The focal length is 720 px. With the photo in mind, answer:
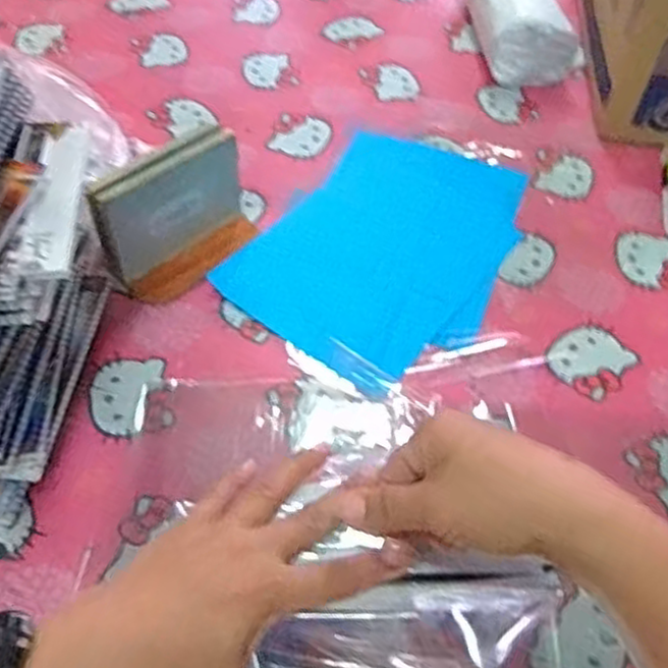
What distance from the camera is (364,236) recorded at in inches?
29.79

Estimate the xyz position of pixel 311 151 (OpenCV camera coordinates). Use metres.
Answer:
(-0.028, -0.222, 0.863)

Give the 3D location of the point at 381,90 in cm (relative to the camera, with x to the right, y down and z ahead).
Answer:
(6.3, -32.3, 93.5)

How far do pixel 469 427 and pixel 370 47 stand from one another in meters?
0.803

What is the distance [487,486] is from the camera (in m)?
0.306

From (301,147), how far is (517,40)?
30.2 cm

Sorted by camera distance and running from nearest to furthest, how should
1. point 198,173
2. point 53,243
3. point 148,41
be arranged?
point 53,243, point 198,173, point 148,41

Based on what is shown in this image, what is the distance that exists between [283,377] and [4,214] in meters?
0.290

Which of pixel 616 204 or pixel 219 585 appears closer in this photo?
pixel 219 585

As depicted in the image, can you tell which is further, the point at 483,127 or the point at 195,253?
the point at 483,127

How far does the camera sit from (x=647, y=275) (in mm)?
758

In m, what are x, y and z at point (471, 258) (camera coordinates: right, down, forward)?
(0.144, -0.080, 0.748)

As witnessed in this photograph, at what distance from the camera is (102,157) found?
0.699 m

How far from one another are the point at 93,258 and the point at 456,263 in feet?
1.202

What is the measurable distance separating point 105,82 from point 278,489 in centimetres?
74.5

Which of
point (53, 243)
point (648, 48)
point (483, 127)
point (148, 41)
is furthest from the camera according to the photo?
point (148, 41)

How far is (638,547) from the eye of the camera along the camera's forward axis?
26.9 cm

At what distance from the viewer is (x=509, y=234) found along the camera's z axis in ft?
2.558

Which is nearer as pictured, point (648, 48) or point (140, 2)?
point (648, 48)

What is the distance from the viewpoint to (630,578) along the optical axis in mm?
270

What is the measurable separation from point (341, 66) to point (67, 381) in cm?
58.3

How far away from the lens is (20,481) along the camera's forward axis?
575 millimetres

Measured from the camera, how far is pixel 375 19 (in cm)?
104.6
